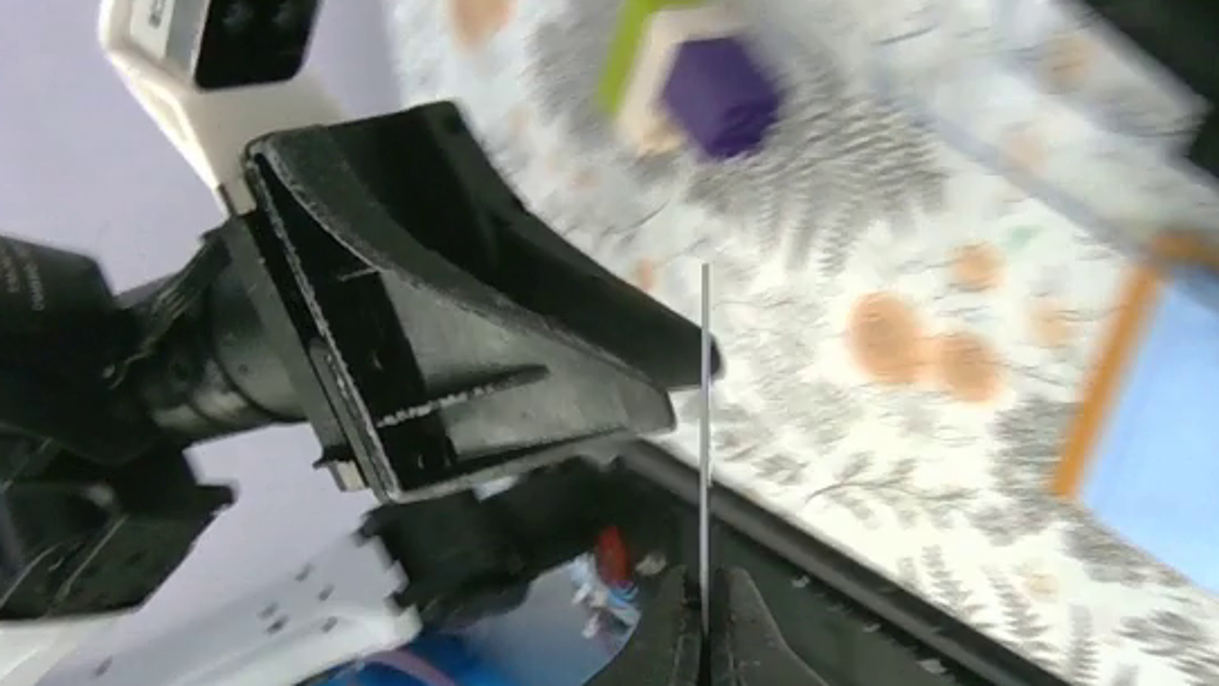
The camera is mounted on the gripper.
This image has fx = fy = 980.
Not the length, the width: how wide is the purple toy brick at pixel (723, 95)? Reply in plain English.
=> The real-world width of the purple toy brick at pixel (723, 95) is close to 0.05 m.
